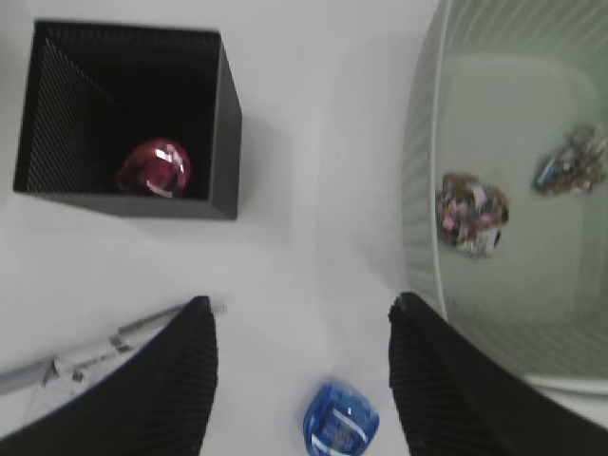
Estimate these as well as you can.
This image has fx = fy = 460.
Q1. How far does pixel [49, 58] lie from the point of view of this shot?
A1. Roughly 19.0 centimetres.

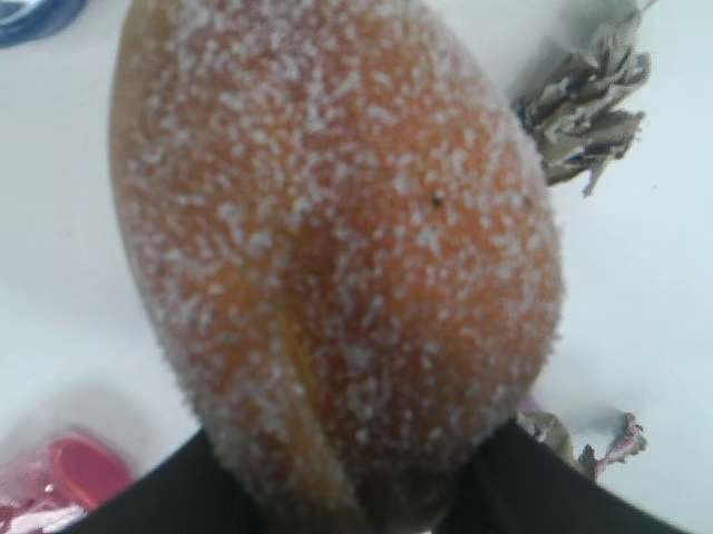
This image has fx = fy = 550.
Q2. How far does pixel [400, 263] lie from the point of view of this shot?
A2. Roughly 6.2 centimetres.

